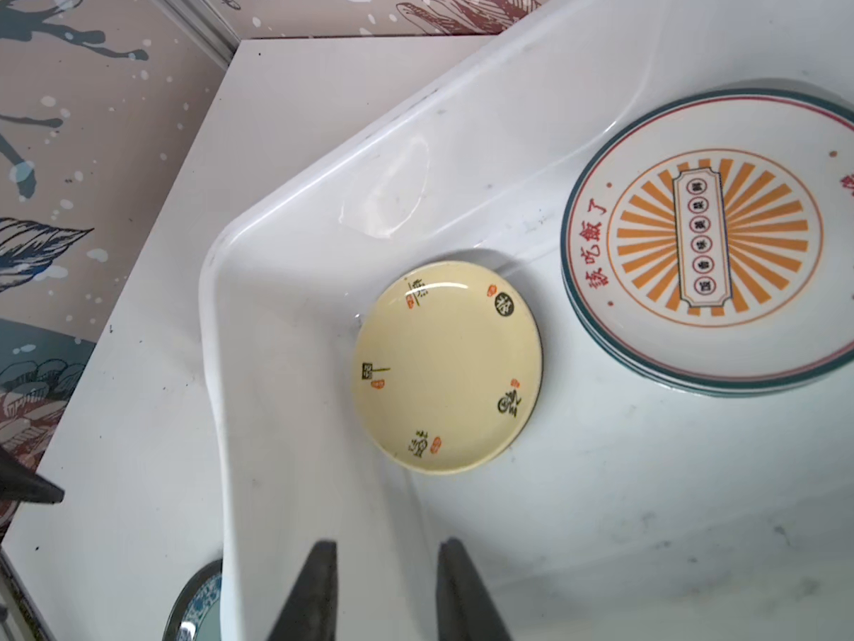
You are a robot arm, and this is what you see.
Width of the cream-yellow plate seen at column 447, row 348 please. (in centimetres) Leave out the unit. 15
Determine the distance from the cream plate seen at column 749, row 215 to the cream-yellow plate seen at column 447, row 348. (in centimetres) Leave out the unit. 21
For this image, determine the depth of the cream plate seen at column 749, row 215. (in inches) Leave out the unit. 11
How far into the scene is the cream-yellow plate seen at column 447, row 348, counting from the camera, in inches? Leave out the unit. 15
